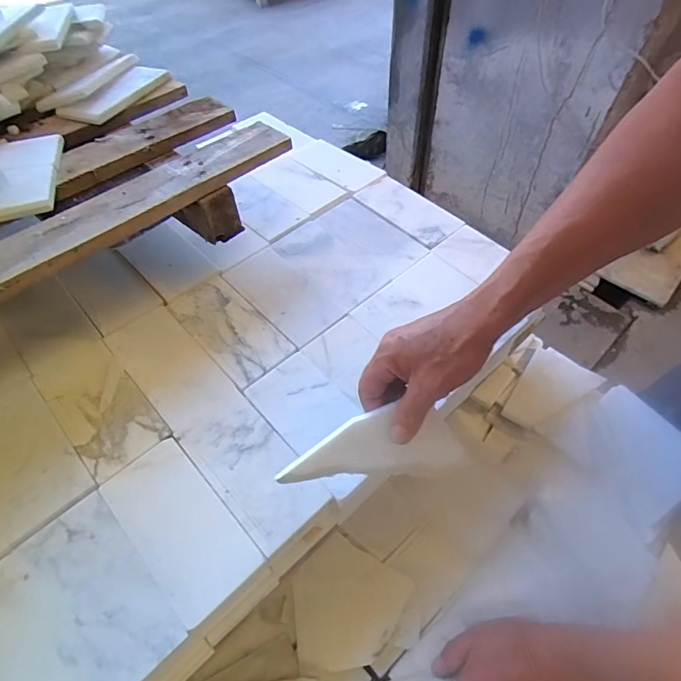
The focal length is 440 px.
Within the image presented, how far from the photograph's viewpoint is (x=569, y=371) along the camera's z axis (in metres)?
0.644

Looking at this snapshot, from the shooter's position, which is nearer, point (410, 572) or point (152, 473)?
point (152, 473)

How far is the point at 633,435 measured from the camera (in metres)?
0.589

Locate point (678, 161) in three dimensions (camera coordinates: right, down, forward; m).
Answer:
(0.232, -0.123, 0.301)

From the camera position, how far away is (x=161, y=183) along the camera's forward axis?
1.457 ft

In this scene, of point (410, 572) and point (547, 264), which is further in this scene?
point (410, 572)

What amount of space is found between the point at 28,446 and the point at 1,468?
28 mm

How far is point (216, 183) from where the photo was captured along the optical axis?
0.453 metres

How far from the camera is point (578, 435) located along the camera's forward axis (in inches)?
23.43

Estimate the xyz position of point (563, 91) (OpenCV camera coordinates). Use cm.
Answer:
(63.3, -70.7, 124.3)

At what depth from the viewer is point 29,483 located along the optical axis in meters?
0.399

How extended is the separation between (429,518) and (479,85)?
1387 millimetres

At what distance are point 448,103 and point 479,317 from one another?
1478 millimetres

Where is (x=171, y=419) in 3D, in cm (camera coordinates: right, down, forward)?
(-16.8, 7.9, 43.6)

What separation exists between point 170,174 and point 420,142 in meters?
1.446

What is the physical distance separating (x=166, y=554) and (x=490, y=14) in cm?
154.2

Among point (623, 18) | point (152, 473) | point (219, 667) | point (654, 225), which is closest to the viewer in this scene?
point (654, 225)

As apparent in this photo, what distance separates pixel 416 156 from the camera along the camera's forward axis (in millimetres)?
1721

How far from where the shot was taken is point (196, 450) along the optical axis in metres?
0.419

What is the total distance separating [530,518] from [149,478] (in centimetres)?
44.1

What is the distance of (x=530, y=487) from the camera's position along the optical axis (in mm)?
566

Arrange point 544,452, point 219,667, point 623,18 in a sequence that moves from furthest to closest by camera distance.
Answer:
point 623,18
point 544,452
point 219,667

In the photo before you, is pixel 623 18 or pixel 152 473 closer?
pixel 152 473
